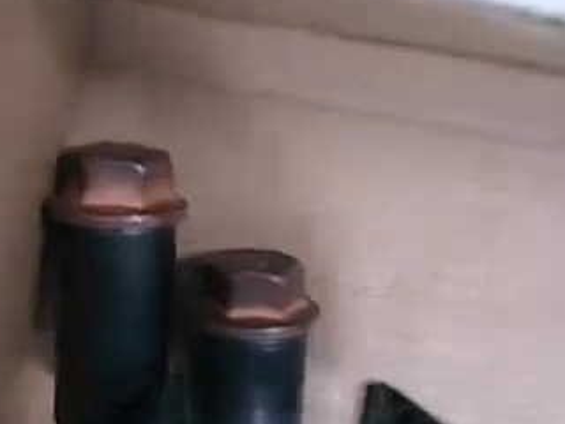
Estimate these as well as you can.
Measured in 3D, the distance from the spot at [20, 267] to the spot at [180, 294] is one inch.
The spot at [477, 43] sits four inches from the camera.
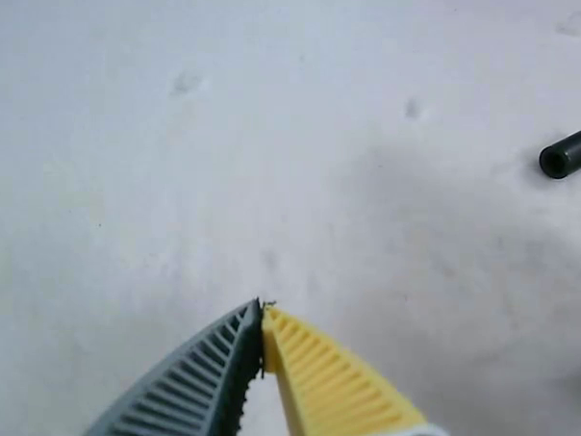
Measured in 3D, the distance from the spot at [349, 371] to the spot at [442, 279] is four inches.
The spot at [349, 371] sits four inches from the camera.
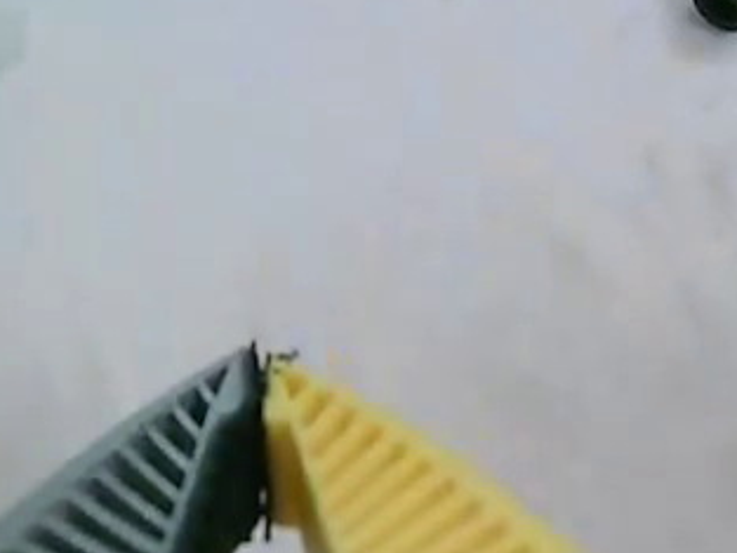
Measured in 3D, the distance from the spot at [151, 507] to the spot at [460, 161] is eight inches.
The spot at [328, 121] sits twelve inches from the camera.
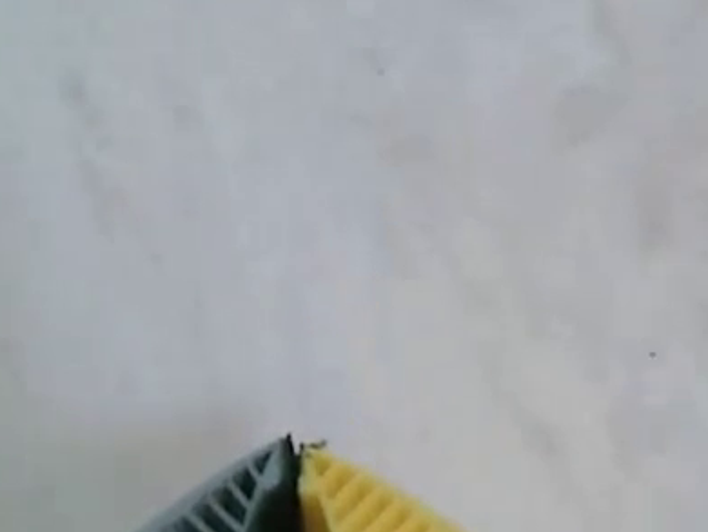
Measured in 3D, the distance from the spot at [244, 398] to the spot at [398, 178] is two inches.
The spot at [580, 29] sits six inches from the camera.
